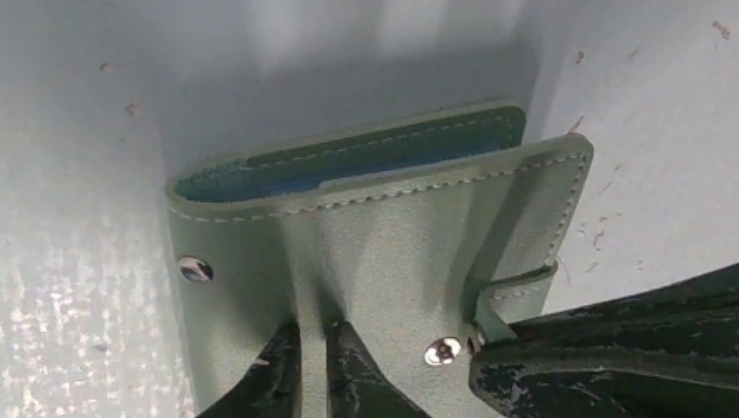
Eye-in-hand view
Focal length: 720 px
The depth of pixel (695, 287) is 4.9 inches.
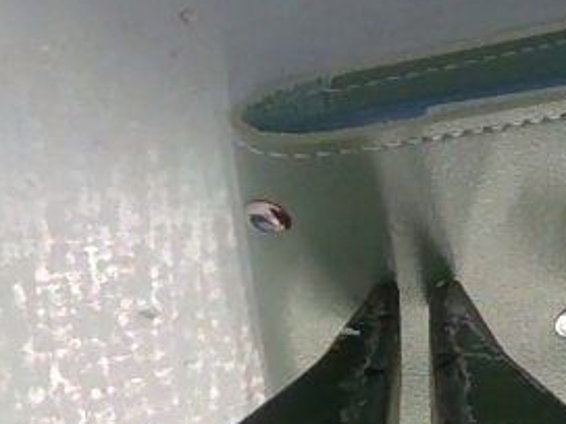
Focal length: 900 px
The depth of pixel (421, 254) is 5.4 inches.
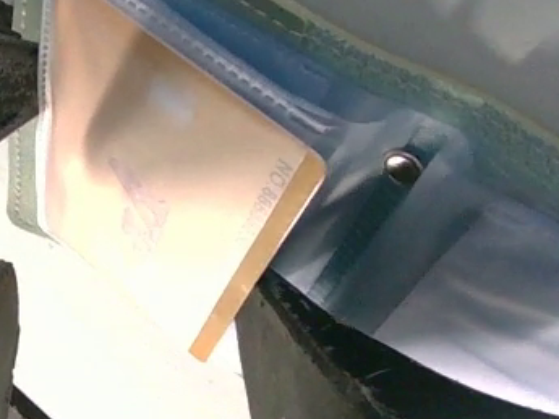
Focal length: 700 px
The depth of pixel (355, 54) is 4.2 inches.
